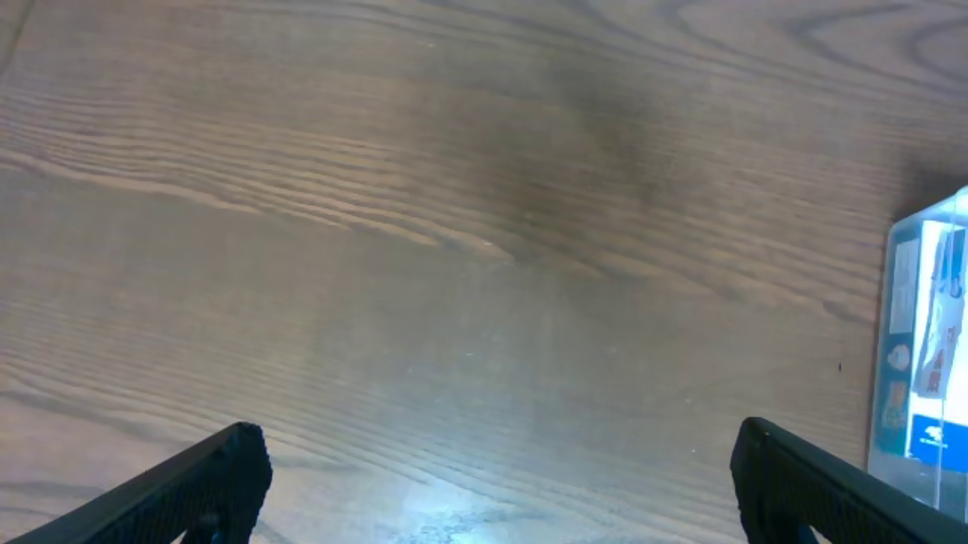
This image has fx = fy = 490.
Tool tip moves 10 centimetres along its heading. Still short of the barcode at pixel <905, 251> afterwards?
Yes.
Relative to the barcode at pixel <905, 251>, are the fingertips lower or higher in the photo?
The fingertips are lower in the photo.
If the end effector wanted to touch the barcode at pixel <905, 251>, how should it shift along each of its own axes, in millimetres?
Measured from the fingertips in the gripper's frame, the barcode at pixel <905, 251> lies 312 millimetres right, 73 millimetres down and 263 millimetres forward.
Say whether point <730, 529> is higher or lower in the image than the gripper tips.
In the image, point <730, 529> appears lower than the gripper tips.
